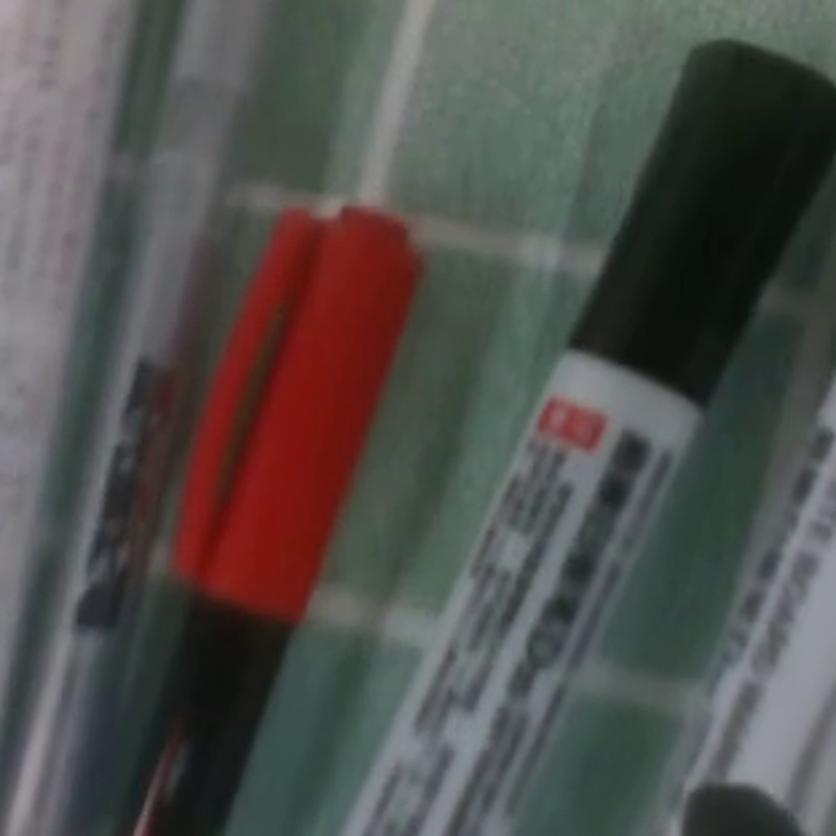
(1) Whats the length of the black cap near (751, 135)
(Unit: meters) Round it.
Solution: around 0.03 m
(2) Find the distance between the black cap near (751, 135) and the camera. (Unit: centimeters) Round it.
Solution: around 15 cm
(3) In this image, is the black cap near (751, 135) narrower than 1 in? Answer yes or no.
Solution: yes
